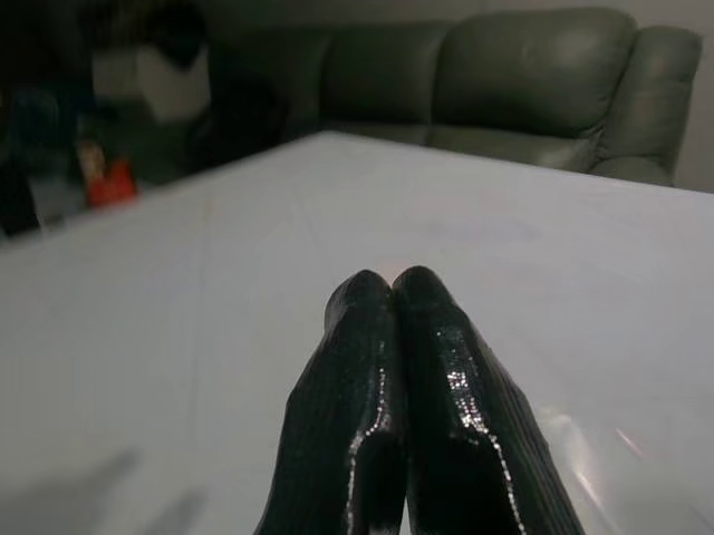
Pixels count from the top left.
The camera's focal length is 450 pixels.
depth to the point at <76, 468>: 22.9 cm
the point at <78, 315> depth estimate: 35.8 cm
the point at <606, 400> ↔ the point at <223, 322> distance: 25.9 cm
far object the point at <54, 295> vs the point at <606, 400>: the point at <54, 295>
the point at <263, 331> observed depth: 32.7 cm
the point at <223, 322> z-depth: 33.9 cm
